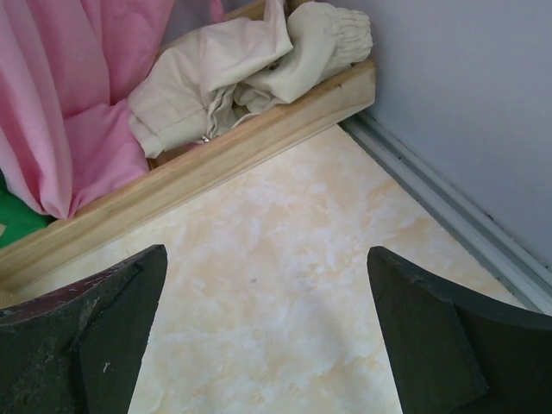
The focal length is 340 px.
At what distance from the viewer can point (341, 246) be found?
310 mm

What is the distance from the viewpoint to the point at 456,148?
0.312 meters

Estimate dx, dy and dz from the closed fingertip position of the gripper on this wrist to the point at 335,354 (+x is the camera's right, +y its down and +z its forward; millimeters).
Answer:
(51, 94, 115)

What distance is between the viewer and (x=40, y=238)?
331 millimetres

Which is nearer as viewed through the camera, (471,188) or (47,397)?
(47,397)

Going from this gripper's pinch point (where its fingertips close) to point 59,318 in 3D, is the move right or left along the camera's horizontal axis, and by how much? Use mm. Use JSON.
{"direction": "left", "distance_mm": 47}

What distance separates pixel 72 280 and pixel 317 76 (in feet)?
1.087

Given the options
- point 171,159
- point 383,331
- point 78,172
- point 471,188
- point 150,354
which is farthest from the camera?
point 171,159

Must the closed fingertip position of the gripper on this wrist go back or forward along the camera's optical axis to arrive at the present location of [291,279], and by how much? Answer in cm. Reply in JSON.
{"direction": "forward", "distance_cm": 15.6}

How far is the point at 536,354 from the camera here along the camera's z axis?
0.180 ft

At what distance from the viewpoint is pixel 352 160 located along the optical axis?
0.357 metres

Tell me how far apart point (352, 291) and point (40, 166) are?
27.3 cm

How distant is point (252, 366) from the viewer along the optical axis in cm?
27.4

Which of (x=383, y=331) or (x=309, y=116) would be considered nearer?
(x=383, y=331)

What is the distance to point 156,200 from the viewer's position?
358 mm

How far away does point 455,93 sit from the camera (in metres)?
0.276

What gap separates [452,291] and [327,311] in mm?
201

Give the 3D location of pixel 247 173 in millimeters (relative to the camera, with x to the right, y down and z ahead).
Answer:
(-32, -40, 380)

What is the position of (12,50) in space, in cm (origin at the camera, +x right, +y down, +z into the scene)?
(-16.0, -9.7, 20.3)

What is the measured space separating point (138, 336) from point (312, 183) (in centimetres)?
25.9

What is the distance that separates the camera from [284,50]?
30.5 cm

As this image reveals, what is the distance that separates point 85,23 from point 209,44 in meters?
0.121

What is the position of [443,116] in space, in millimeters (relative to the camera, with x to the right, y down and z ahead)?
(152, -85, 304)

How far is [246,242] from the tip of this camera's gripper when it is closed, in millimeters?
188

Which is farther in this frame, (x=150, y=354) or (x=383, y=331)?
(x=150, y=354)

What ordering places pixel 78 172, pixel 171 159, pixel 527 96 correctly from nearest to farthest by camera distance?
pixel 527 96
pixel 78 172
pixel 171 159
